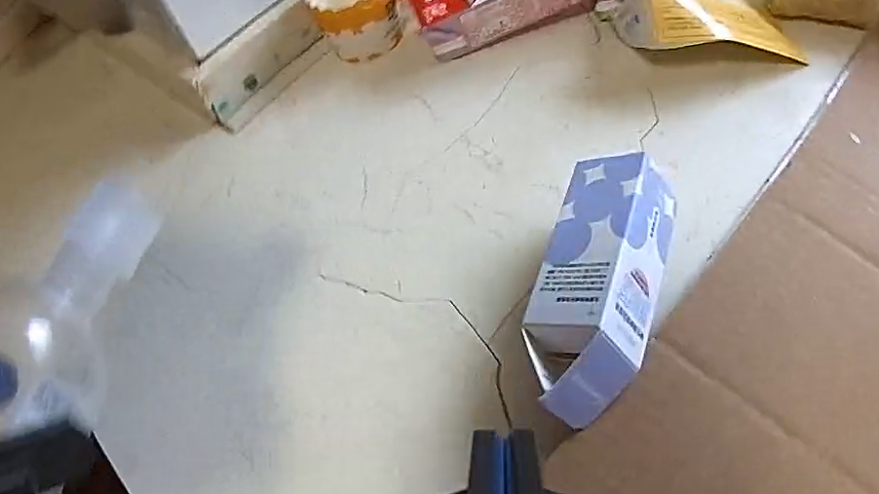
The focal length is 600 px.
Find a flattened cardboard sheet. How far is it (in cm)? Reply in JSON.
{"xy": [868, 303], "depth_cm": 23.1}
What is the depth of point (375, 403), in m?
0.251
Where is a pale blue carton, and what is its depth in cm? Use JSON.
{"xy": [605, 284], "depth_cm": 20.7}
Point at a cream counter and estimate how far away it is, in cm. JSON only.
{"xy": [303, 245], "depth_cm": 29.8}
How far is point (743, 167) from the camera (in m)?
0.283
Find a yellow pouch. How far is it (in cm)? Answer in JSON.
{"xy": [703, 16], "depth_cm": 28.8}
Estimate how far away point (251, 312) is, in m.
0.283
